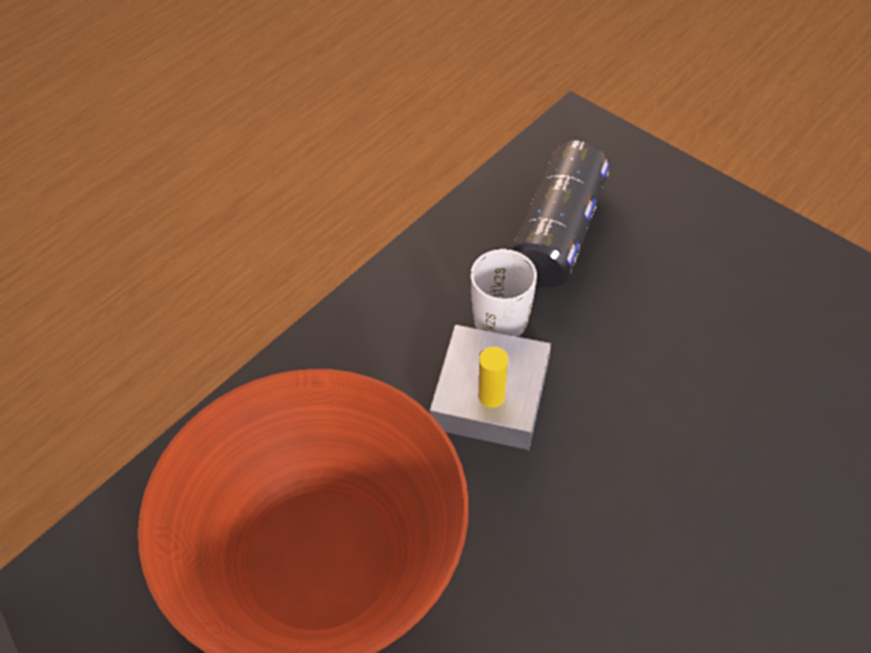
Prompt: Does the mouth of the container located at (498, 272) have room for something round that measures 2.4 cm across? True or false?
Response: true

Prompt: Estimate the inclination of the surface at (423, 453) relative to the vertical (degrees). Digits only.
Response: 28

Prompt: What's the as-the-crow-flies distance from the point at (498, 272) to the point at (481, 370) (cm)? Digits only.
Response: 12.6

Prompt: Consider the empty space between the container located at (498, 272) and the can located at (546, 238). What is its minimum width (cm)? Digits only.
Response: 1.6

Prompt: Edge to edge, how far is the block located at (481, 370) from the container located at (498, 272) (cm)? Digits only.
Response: 0.9

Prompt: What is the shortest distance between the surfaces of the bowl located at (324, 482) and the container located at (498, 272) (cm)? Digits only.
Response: 12.2

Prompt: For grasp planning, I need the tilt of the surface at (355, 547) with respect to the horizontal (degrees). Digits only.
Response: 0

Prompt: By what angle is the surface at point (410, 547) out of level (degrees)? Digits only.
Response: 54

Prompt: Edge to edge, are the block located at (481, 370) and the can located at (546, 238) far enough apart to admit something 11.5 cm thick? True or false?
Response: false

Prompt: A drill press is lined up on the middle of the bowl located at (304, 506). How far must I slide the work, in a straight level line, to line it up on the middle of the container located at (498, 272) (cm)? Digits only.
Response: 24.8

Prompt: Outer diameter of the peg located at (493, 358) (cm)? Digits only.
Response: 2.1

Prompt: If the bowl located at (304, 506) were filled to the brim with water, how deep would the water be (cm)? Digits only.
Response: 8.3

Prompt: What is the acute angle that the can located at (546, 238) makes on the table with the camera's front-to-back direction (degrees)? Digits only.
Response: 22

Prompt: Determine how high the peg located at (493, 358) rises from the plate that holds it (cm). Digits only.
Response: 5.0

